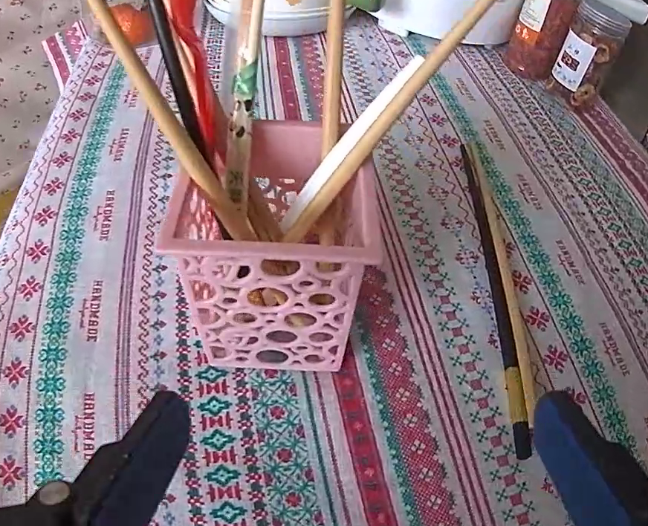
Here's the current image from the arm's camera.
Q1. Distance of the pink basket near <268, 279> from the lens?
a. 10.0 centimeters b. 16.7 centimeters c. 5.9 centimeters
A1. b

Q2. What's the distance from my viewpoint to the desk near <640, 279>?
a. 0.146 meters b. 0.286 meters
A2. b

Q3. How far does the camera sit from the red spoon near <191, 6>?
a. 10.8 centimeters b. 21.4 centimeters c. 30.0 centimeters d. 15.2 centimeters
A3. d

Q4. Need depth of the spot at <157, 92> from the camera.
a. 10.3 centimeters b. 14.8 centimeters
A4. b

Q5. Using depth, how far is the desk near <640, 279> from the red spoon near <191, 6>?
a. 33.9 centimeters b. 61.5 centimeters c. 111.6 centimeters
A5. a

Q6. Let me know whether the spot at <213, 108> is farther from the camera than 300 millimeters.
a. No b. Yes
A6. a

